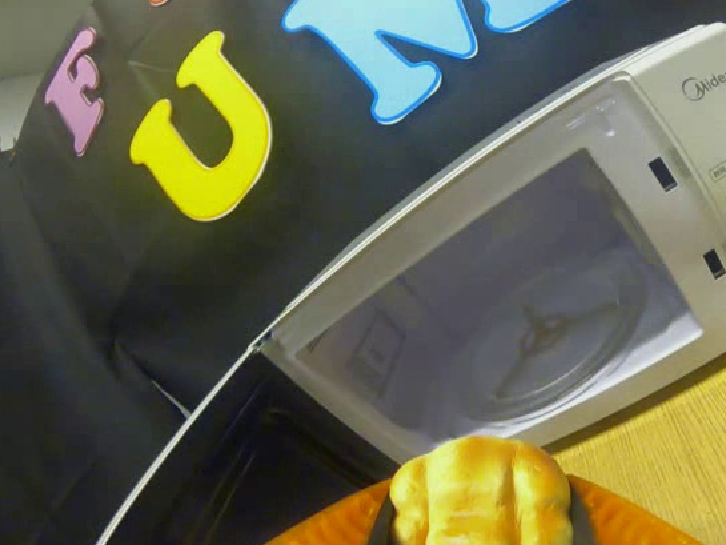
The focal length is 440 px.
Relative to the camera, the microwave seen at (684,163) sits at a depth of seventeen centimetres.
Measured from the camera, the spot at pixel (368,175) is sixty centimetres away.
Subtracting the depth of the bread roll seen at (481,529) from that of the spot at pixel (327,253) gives fifty-nine centimetres.
